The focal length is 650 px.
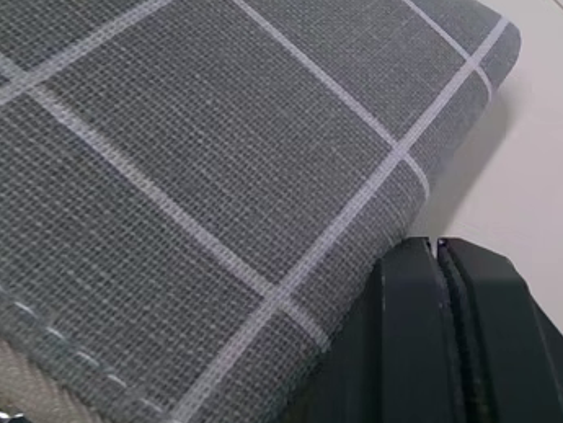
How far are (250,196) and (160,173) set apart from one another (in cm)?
1.2

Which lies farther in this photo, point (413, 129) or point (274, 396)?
point (413, 129)

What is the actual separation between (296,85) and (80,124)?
0.107 ft

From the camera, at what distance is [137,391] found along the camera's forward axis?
0.231 feet

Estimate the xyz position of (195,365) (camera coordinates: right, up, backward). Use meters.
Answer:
(-0.009, -0.017, -0.073)

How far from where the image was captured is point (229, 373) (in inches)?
2.88

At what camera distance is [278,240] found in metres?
0.083

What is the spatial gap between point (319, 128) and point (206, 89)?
0.056 ft

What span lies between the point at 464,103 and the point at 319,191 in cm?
4.4

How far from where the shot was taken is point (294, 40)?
105mm

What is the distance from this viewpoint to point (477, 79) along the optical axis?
12.2 centimetres

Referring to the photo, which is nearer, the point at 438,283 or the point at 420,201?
the point at 438,283

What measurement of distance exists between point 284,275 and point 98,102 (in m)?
0.032

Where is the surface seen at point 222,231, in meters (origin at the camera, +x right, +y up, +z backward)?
(-0.007, -0.002, -0.081)

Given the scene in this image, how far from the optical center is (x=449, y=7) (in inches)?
5.00

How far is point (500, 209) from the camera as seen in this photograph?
4.52 inches

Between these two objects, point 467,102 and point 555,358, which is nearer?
point 555,358

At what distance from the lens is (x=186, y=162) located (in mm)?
85

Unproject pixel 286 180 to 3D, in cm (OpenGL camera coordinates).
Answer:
(0.1, 0.4, -8.9)

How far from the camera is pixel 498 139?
4.94 inches

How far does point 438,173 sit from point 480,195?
0.012m
